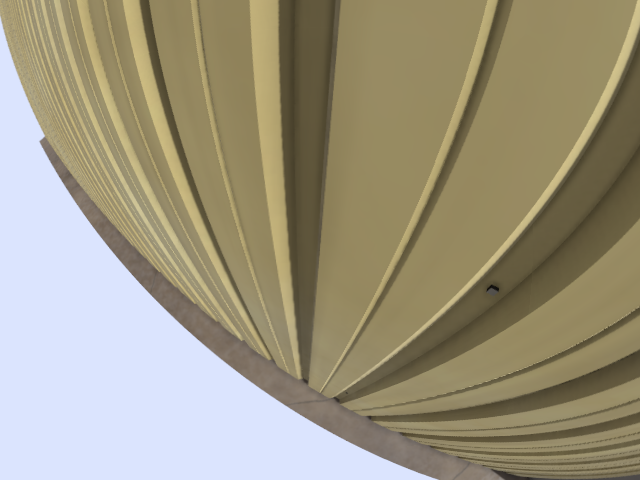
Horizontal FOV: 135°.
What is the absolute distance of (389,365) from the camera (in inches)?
17.78

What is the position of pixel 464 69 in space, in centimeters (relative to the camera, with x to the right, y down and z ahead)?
(6.3, -7.4, 9.0)

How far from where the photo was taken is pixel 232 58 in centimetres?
15.0

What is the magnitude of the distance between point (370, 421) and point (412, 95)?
4.638 ft

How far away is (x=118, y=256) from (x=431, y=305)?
6.853 feet

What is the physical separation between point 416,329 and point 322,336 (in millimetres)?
227

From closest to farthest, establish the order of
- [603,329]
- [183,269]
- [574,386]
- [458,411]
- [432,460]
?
[603,329]
[574,386]
[458,411]
[183,269]
[432,460]

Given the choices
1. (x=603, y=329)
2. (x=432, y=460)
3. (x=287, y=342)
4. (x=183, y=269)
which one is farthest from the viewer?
(x=432, y=460)

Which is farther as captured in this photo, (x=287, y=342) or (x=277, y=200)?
(x=287, y=342)

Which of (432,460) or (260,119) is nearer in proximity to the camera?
(260,119)

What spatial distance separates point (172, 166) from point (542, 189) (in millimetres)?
395

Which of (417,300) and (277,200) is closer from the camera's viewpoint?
(417,300)

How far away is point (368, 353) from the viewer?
39.4 centimetres

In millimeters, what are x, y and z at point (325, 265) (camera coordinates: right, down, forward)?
(6, 26, 273)

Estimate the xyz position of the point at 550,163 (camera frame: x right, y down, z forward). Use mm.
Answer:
(109, -36, 92)

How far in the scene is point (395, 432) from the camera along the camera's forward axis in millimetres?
1082

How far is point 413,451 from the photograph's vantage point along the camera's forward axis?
101.4cm

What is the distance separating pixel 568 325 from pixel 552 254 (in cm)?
6.4

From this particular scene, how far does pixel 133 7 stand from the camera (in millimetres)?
153

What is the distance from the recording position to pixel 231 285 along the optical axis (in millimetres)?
615

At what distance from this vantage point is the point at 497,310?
0.20 m

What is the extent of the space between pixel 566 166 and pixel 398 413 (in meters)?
0.79

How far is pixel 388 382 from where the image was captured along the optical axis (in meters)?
0.49
